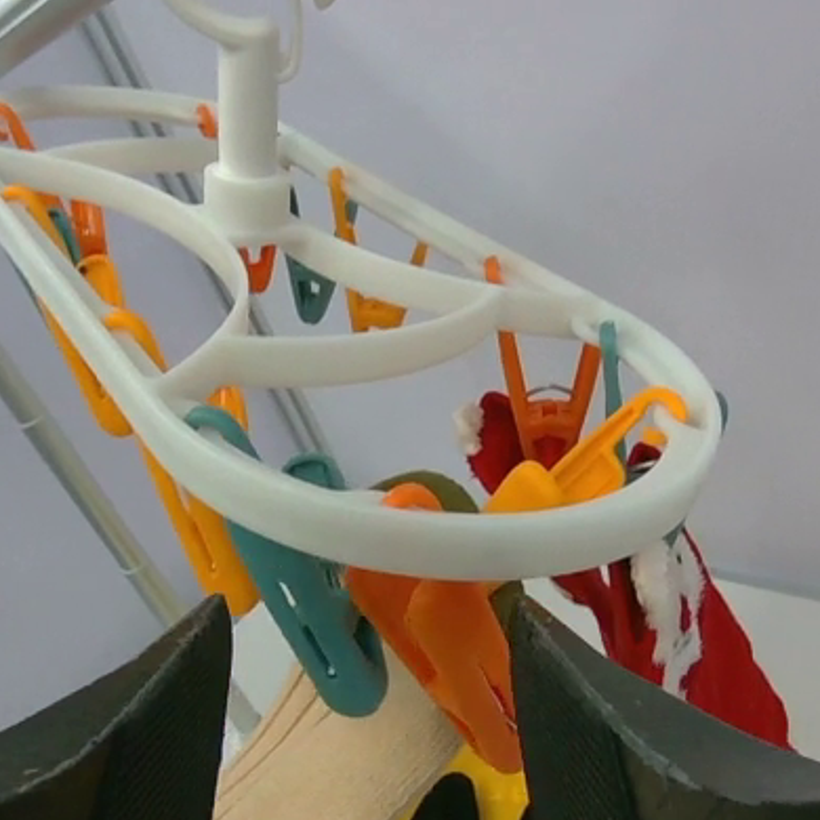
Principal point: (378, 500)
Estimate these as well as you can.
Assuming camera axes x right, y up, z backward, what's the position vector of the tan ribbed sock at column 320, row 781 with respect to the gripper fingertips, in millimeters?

(-13, -52, -63)

